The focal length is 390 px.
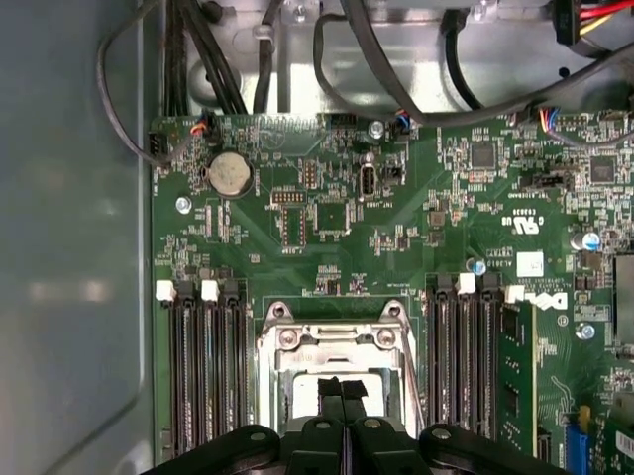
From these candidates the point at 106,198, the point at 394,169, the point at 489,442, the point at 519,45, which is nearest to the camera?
the point at 489,442

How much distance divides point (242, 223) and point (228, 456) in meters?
0.117

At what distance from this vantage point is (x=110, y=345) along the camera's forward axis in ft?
0.526

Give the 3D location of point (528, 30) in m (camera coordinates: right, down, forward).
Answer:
(0.111, -0.112, 0.204)

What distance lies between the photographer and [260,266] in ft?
0.628

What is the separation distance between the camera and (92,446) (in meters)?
0.145

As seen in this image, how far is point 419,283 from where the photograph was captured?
190 mm

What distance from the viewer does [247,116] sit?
192 millimetres

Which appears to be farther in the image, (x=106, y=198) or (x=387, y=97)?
(x=387, y=97)

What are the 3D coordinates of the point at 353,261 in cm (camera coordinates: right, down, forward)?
(1.7, 0.9, 19.1)

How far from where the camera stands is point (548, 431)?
0.596 feet

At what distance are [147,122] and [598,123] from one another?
22.0 cm

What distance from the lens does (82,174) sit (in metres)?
0.143

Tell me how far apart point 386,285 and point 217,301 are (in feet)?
0.265

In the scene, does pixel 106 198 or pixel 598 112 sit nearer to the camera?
pixel 106 198

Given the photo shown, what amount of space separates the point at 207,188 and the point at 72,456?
0.120 metres

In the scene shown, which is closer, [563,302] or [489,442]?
[489,442]

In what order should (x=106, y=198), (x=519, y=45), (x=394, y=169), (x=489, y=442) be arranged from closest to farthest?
(x=489, y=442) < (x=106, y=198) < (x=394, y=169) < (x=519, y=45)

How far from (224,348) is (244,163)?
0.089 meters

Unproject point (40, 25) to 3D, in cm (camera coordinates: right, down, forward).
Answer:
(-8.7, -6.9, 12.2)

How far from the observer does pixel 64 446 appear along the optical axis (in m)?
0.130

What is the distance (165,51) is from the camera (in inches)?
8.11

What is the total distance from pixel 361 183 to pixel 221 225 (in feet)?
0.231
